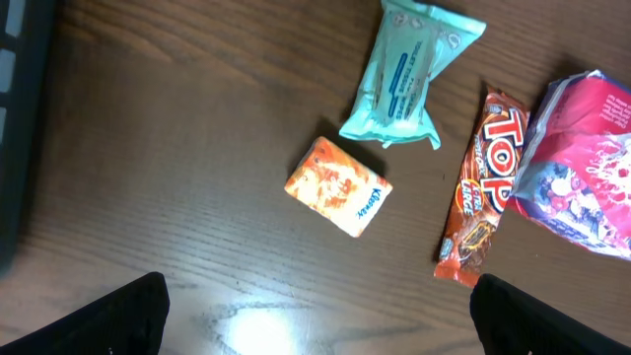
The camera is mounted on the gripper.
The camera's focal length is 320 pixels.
Question: In the real world, how wide is the small orange box at (338, 185)?
a) 5.2 cm
b) 23.3 cm
c) 11.0 cm
Answer: a

Question: Camera-wise, the teal wipes pack at (409, 73) or the TOP chocolate bar at (484, 187), which is closer?
a) the TOP chocolate bar
b) the teal wipes pack
Answer: b

Question: I need the length of the TOP chocolate bar at (484, 187).
a) 9.5 cm
b) 17.6 cm
c) 32.8 cm
Answer: b

Question: How far is the small orange box at (338, 185) to the teal wipes pack at (409, 73)?
a) 10.2 cm
b) 18.6 cm
Answer: a

Question: What's the end-to-end length of the small orange box at (338, 185)?
a) 7.3 cm
b) 3.1 cm
c) 2.0 cm
d) 4.7 cm
Answer: a

